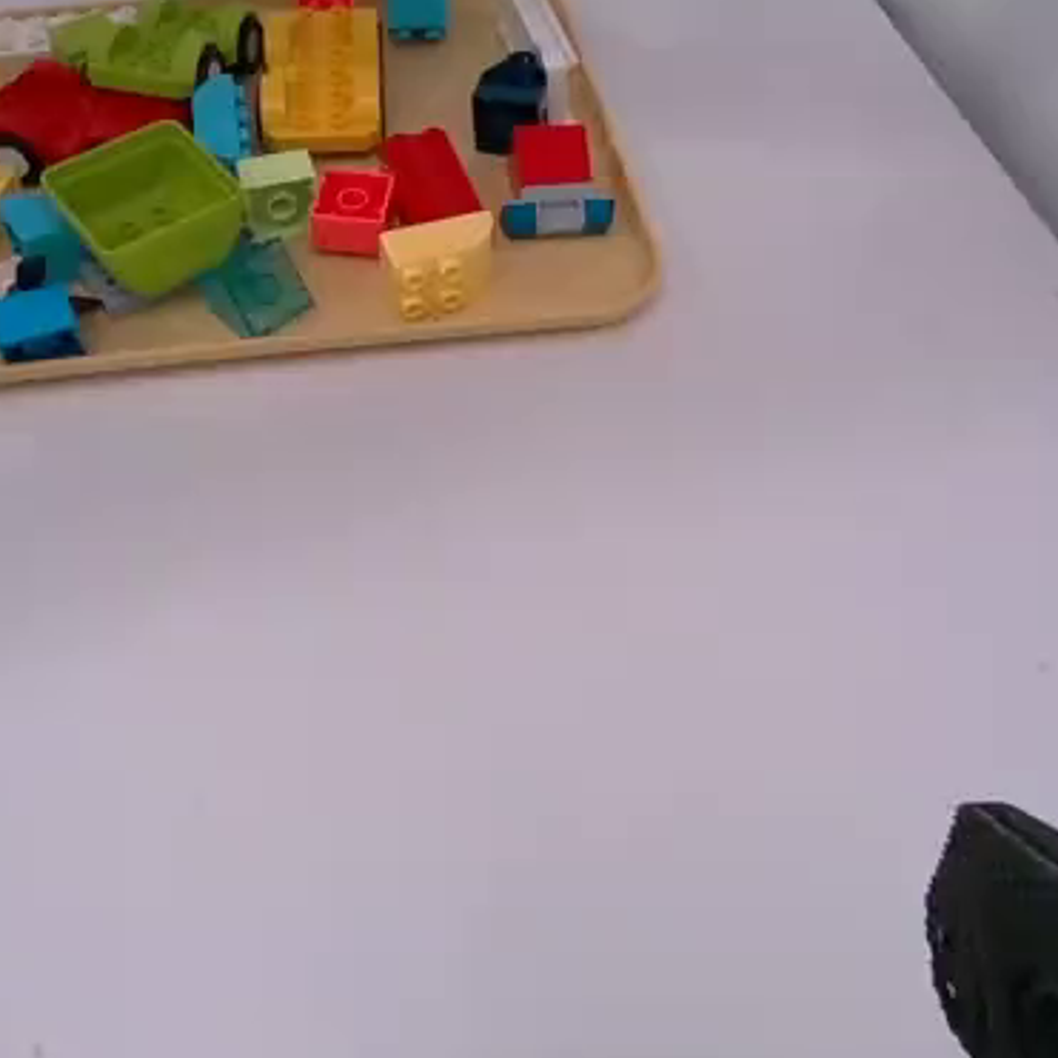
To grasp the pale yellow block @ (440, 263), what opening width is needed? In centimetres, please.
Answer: Approximately 4.4 cm.
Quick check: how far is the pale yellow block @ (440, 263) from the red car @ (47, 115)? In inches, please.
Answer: Approximately 8.1 in.
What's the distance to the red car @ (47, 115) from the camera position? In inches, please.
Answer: Approximately 20.2 in.
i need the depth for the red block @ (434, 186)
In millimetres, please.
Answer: Approximately 485 mm.
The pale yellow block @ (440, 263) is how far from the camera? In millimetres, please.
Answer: Approximately 450 mm.
